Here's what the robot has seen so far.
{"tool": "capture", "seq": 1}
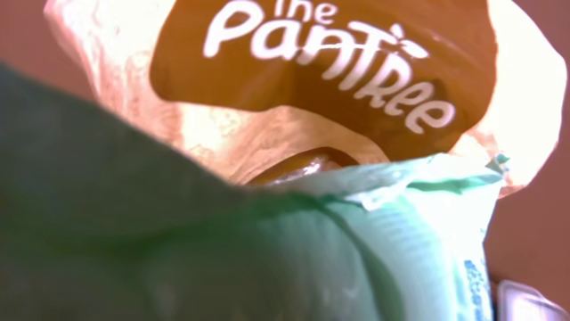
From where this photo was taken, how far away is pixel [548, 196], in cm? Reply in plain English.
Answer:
The camera is separated from pixel [548, 196] by 46.7 centimeters.
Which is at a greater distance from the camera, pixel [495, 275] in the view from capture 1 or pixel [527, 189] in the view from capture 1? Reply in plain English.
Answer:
Of pixel [495, 275] in the view from capture 1 and pixel [527, 189] in the view from capture 1, the one sitting further away is pixel [495, 275] in the view from capture 1.
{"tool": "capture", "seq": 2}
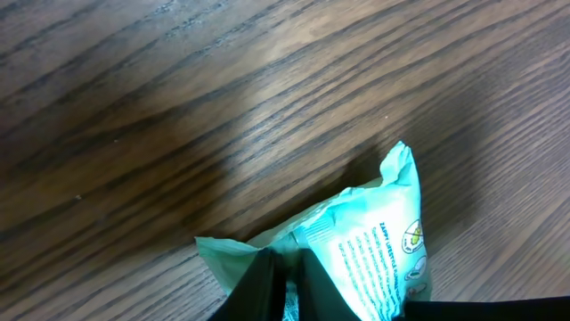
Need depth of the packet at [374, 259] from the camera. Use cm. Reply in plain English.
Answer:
The photo places the packet at [374, 259] at a depth of 10.4 centimeters.
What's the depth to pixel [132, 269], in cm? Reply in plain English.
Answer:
Pixel [132, 269] has a depth from the camera of 9.3 centimeters.
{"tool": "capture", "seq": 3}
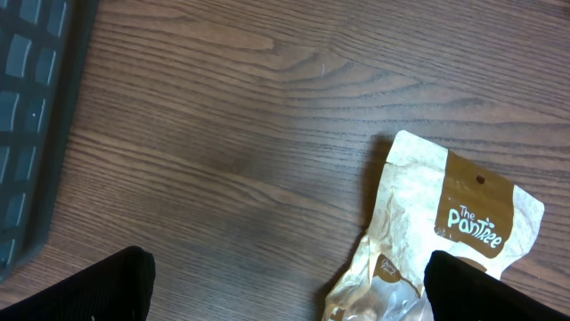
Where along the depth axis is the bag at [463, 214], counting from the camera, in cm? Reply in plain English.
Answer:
The distance between the camera and the bag at [463, 214] comes out to 20.6 centimeters.
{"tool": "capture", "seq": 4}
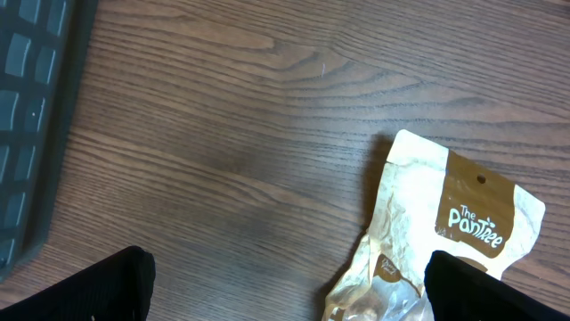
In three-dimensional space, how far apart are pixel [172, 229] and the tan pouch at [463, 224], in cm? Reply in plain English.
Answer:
The vector from pixel [172, 229] to the tan pouch at [463, 224] has a length of 23.7 centimeters.
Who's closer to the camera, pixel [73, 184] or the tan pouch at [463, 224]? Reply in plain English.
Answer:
Comparing pixel [73, 184] and the tan pouch at [463, 224], the smaller distance from the camera belongs to the tan pouch at [463, 224].
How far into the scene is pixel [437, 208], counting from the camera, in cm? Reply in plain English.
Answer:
Seen from the camera, pixel [437, 208] lies at a depth of 20.3 centimeters.
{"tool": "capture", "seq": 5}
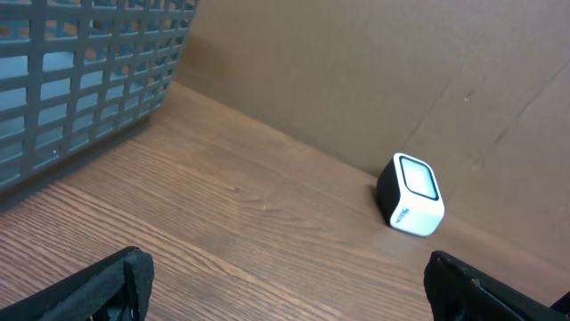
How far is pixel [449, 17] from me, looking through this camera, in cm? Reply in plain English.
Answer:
Judging by eye, pixel [449, 17] is 49.3 centimeters from the camera.
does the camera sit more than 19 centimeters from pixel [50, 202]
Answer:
yes
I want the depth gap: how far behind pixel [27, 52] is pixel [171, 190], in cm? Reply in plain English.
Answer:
The additional distance from the camera to pixel [171, 190], beyond pixel [27, 52], is 17.2 centimeters.
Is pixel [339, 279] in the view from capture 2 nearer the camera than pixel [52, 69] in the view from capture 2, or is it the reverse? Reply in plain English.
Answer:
Looking at pixel [339, 279] in the view from capture 2 and pixel [52, 69] in the view from capture 2, what sits nearer the lens is pixel [52, 69] in the view from capture 2.
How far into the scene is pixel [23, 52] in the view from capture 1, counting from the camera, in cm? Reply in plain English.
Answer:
The z-distance from the camera to pixel [23, 52] in the view from capture 1 is 31.8 centimeters.
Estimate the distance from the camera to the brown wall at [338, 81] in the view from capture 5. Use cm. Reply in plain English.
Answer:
The z-distance from the camera to the brown wall at [338, 81] in the view from capture 5 is 57.6 centimeters.
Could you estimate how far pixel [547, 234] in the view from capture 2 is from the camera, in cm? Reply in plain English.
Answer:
The camera sees pixel [547, 234] in the view from capture 2 at a depth of 18.4 centimeters.
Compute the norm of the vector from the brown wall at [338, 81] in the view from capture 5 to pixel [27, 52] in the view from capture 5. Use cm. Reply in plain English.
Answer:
The actual distance between the brown wall at [338, 81] in the view from capture 5 and pixel [27, 52] in the view from capture 5 is close to 48.7 centimeters.
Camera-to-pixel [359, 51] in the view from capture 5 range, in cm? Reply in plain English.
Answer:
The camera depth at pixel [359, 51] in the view from capture 5 is 54.6 centimeters.
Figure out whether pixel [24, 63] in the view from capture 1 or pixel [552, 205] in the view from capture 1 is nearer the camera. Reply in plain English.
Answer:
Between pixel [552, 205] in the view from capture 1 and pixel [24, 63] in the view from capture 1, the lens is nearest to pixel [24, 63] in the view from capture 1.
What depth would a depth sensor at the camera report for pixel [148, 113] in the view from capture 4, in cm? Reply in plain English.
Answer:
Along the camera's viewing axis, pixel [148, 113] in the view from capture 4 is 25.9 centimeters out.
